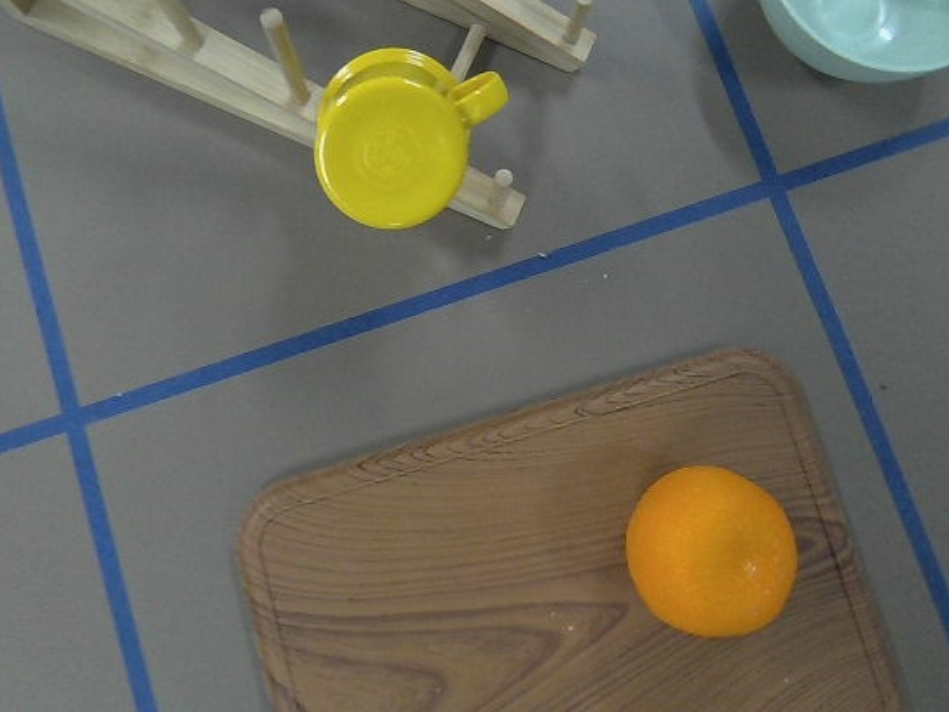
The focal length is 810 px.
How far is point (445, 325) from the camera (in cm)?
43.9
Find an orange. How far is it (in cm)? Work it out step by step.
Pixel: (710, 554)
Edges: (710, 466), (710, 636)
Span in pixels = 636 - 466 = 170 px
Physical span ≈ 7.3 cm
Depth = focal length * physical span / span in pixels = 810 * 7.3 / 170 = 34.8 cm
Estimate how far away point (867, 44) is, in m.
0.450
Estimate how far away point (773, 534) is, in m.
0.358
